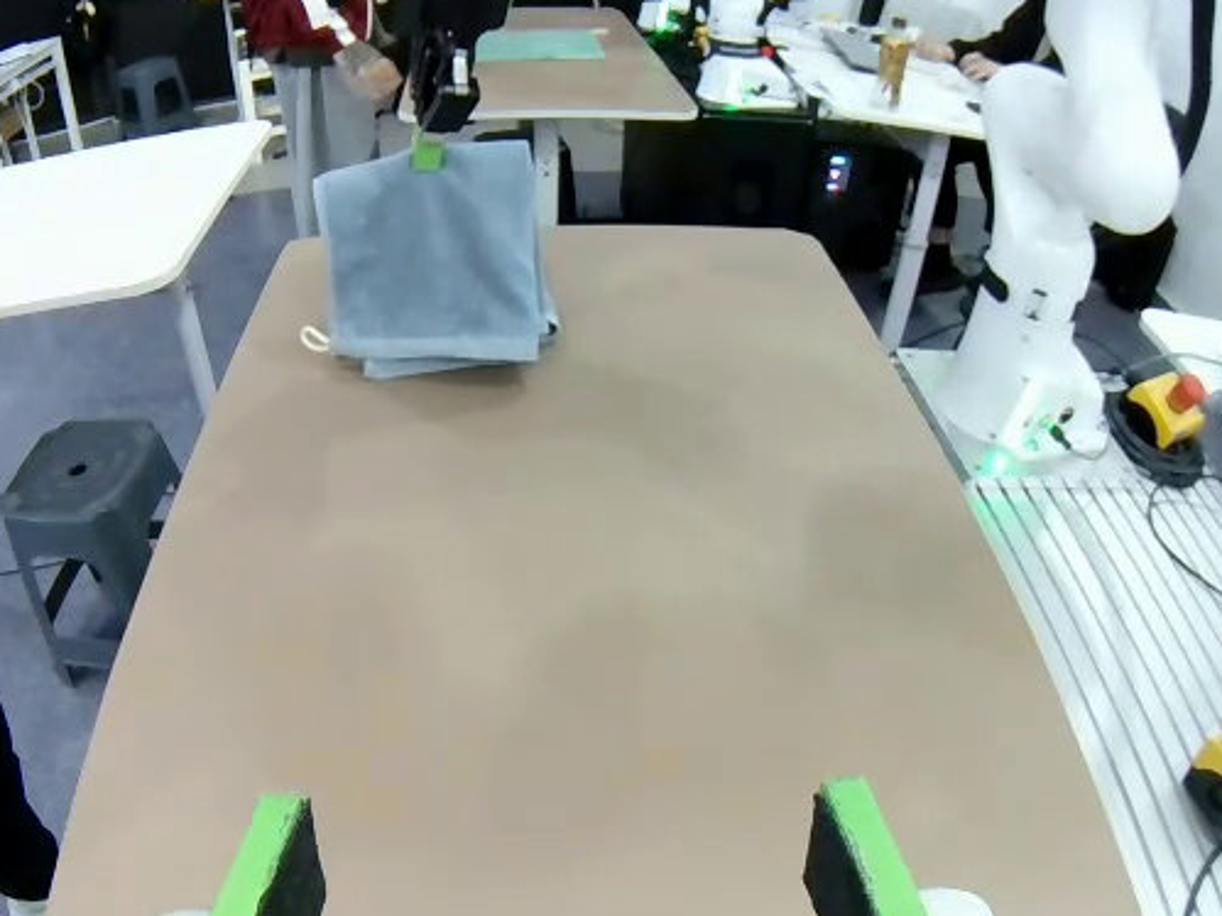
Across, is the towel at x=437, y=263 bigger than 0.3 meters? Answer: No.
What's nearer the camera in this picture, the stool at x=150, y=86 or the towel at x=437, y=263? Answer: towel
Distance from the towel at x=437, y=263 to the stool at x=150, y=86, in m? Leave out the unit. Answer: 3.90
